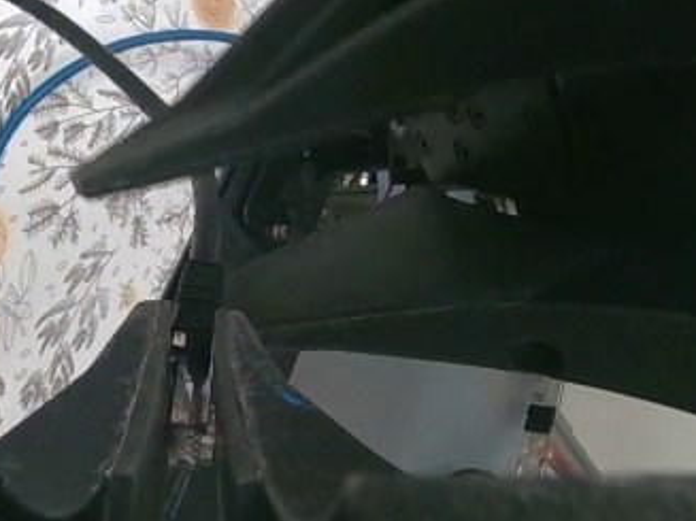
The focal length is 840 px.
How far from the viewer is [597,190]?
0.162 metres

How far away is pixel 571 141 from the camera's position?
16.1cm

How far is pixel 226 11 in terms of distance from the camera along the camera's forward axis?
0.514 meters

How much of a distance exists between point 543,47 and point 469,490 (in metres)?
0.099

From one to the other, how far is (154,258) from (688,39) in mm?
381

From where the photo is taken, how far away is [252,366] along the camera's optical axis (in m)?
0.109

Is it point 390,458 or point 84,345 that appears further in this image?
point 390,458

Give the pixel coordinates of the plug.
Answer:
(190,385)

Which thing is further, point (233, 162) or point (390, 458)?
point (390, 458)

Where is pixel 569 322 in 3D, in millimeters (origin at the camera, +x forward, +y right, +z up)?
(148, 36, -10)

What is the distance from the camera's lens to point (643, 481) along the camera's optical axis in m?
0.037

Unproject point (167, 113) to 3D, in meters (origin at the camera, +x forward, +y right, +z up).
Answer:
(0.169, -0.037, 0.030)

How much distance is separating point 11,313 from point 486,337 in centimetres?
29.0

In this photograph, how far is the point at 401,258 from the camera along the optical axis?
0.173 m

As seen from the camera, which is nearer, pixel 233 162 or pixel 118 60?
pixel 233 162

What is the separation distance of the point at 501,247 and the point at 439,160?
0.037m

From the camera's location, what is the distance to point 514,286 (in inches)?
6.11

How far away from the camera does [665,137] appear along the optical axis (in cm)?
14.4
